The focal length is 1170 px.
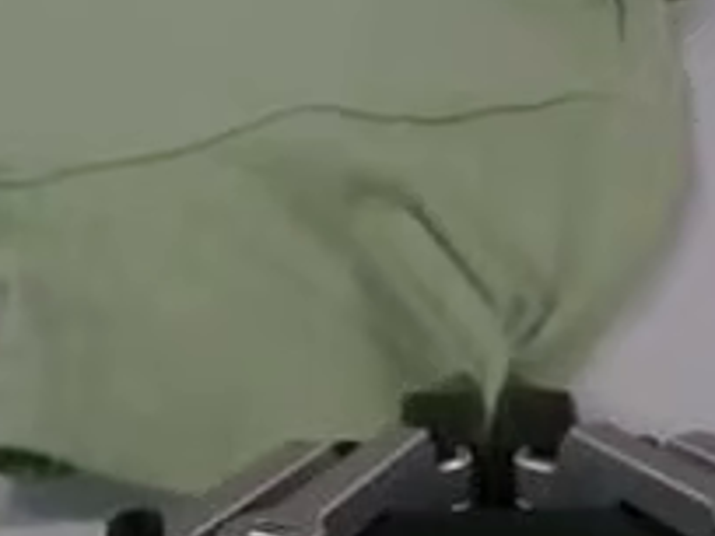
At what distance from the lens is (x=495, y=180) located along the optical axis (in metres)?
0.303

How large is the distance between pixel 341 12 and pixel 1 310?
0.164 m

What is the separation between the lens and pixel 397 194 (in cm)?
29.1

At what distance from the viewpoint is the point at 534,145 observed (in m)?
0.316

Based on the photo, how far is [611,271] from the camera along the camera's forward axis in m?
0.271

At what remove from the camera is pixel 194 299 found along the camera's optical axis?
28.2cm

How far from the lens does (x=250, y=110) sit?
1.098ft

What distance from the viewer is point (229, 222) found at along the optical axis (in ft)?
0.941

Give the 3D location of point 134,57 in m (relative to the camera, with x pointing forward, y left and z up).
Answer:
(0.365, 0.066, 0.064)

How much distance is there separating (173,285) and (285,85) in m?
0.088

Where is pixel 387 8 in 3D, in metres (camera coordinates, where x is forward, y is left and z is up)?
(0.387, -0.011, 0.086)

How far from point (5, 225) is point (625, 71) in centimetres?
18.1

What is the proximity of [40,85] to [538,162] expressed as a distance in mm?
149

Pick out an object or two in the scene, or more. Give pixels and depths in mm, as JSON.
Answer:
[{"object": "fabric", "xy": [264, 99], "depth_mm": 341}]

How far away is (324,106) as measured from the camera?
0.333 meters
